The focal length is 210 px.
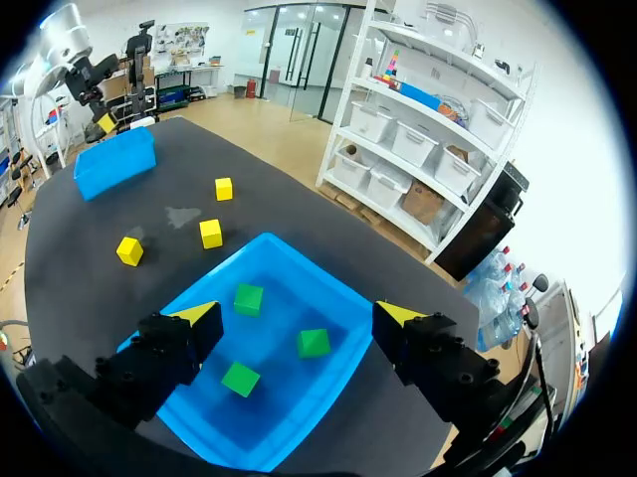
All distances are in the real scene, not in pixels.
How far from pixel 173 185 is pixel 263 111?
120.99 inches

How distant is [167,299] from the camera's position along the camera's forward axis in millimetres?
230

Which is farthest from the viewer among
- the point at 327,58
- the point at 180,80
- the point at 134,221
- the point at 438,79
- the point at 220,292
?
the point at 180,80

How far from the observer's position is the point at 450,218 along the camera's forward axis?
1.377 meters

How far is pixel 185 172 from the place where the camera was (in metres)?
0.419

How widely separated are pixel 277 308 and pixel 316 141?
2.458 meters

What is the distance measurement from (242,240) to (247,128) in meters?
2.419

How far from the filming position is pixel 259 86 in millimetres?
3152

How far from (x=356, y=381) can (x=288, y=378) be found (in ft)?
0.291

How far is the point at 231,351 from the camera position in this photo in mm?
207

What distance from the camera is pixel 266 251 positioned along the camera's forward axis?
26.1 centimetres

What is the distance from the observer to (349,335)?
24.7 cm

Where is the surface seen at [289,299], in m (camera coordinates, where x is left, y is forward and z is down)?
(0.023, 0.272, 0.090)

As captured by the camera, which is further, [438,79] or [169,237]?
[438,79]

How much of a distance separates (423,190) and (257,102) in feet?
10.590

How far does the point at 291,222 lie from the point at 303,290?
0.150 meters

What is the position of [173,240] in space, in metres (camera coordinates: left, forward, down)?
(0.216, 0.294, 0.014)

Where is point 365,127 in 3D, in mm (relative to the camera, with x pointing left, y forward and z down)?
(-405, 1272, -718)

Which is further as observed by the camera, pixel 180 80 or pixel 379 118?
pixel 180 80

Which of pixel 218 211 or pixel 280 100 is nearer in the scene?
pixel 218 211

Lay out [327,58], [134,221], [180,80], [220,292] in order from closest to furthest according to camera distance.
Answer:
[220,292]
[134,221]
[327,58]
[180,80]

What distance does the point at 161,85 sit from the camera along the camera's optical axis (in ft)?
7.497

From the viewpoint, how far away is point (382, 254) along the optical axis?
0.370 m
